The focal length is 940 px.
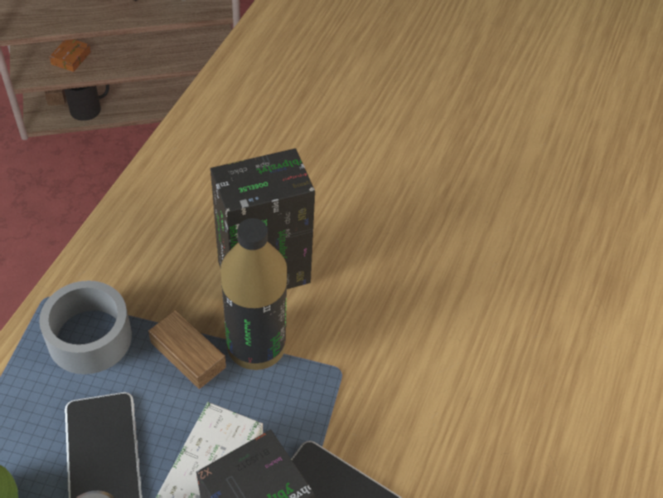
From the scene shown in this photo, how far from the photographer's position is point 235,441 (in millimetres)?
940

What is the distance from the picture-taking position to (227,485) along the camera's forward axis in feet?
2.481

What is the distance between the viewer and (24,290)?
7.338 feet

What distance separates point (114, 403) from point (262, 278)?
0.772 feet

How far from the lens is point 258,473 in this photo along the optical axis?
763 mm

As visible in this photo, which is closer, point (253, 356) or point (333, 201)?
point (253, 356)

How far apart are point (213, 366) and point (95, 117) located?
1.678m

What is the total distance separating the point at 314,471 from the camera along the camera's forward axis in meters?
0.993

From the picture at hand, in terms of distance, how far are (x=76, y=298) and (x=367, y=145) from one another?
452mm

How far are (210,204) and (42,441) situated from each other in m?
0.372

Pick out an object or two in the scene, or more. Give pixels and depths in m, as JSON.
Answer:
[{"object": "box", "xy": [270, 201], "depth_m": 1.000}, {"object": "block", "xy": [187, 349], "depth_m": 1.053}, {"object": "bottle", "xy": [254, 298], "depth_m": 0.956}]

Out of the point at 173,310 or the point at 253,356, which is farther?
the point at 173,310

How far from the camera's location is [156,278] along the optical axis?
1.146 m

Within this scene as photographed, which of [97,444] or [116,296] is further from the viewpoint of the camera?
[116,296]

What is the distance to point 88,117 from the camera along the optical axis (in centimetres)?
254.9

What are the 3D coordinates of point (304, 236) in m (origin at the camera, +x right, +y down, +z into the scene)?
(-0.031, -0.014, 1.071)

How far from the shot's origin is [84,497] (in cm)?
83.5

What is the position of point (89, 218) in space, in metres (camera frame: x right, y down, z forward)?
(-0.310, -0.039, 1.196)
